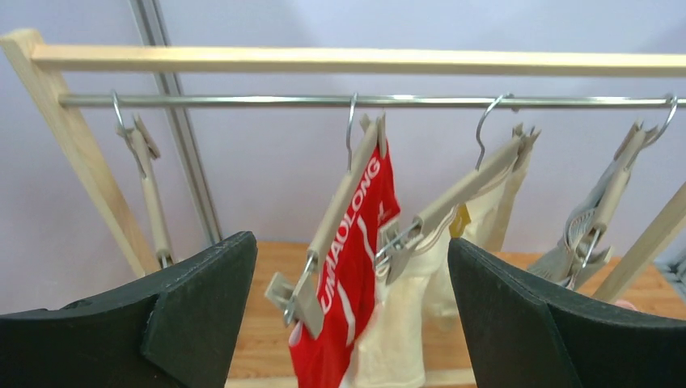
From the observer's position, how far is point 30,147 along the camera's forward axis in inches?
14.61

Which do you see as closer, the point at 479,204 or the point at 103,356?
the point at 103,356

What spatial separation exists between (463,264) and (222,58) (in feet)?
0.668

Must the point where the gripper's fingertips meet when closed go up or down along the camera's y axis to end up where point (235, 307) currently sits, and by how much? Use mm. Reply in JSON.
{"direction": "down", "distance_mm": 23}

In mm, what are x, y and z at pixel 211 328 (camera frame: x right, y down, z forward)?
(-43, 41, 109)

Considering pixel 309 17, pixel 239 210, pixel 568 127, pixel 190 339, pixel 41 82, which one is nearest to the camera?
pixel 190 339

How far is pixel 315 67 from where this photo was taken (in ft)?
0.797

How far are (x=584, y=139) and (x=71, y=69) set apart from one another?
2.597 ft

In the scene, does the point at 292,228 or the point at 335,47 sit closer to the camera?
the point at 335,47

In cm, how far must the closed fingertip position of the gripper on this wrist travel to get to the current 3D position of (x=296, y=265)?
71.6

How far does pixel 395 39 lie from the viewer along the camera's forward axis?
570mm

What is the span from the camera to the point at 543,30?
551mm

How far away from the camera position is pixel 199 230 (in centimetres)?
80.0

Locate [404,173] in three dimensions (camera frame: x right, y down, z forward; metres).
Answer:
(0.117, -0.052, 0.747)

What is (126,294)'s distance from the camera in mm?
83

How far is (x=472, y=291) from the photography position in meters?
0.119

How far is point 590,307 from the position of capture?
74 millimetres

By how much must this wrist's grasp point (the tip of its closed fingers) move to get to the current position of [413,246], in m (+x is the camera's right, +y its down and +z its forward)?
(0.051, 0.020, 0.121)

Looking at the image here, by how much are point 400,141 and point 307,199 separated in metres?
0.252

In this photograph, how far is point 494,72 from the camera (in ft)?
0.827

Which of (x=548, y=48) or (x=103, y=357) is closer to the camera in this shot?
(x=103, y=357)

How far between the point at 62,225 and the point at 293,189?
0.432 meters

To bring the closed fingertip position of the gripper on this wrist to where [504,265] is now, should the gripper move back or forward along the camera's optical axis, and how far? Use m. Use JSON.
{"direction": "back", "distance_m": 0.043}

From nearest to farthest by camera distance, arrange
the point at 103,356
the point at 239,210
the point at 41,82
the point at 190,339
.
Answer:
the point at 103,356 → the point at 190,339 → the point at 41,82 → the point at 239,210

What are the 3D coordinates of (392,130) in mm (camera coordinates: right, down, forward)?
(85, -131, 682)

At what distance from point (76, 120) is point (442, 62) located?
0.276 metres
